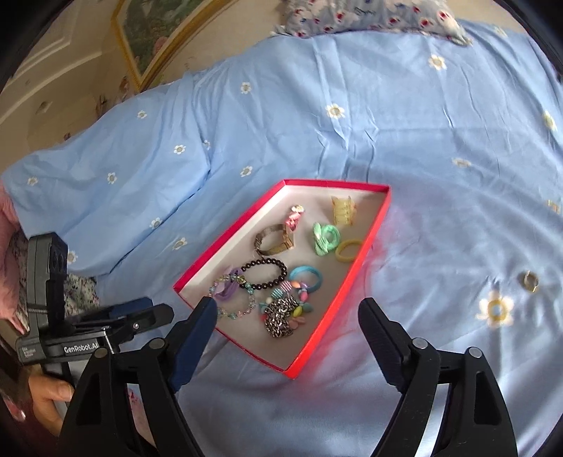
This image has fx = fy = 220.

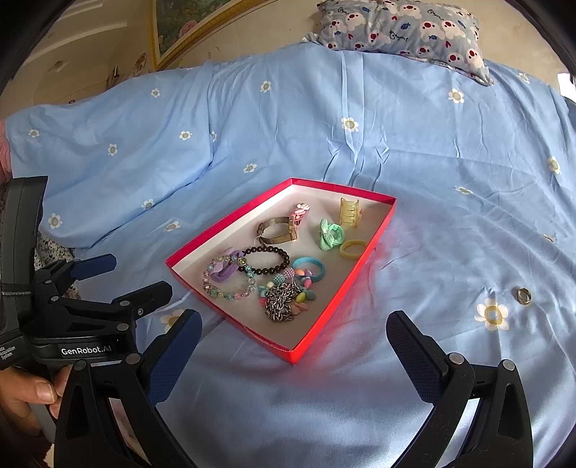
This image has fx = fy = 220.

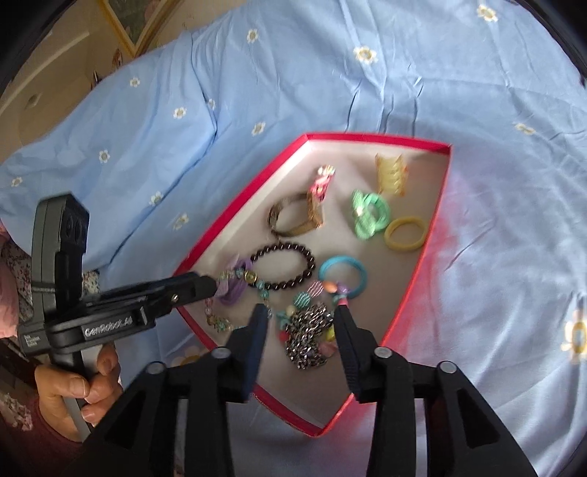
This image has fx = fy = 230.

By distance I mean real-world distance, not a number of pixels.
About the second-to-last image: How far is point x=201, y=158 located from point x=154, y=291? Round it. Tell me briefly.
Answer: About 75 centimetres.
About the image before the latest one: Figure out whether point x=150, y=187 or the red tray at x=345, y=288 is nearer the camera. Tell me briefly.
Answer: Going with the red tray at x=345, y=288.
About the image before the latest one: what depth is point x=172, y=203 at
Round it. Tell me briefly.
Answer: About 58 centimetres.
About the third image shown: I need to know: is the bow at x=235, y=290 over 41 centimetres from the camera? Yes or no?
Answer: No.
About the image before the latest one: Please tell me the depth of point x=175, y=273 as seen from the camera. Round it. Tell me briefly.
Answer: About 24 centimetres.
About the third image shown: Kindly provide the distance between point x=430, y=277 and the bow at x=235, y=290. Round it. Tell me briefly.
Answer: My estimate is 16 centimetres.
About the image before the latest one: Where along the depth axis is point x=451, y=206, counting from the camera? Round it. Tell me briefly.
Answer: The depth is 30 centimetres.
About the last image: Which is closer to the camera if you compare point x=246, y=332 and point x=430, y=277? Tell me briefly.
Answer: Going with point x=246, y=332.
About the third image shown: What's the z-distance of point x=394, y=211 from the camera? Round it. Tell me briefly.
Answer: It's about 20 centimetres away.
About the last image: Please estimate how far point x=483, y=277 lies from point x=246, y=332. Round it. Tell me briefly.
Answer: Around 16 centimetres, point to point.
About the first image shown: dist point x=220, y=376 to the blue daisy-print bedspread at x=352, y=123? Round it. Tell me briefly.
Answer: I get 56 centimetres.
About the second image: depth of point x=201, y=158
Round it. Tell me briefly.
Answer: That's 74 centimetres.
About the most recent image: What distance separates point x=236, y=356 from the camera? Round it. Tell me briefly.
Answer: 7 centimetres, roughly.
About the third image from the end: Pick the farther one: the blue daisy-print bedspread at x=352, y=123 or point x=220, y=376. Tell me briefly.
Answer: The blue daisy-print bedspread at x=352, y=123 is farther.
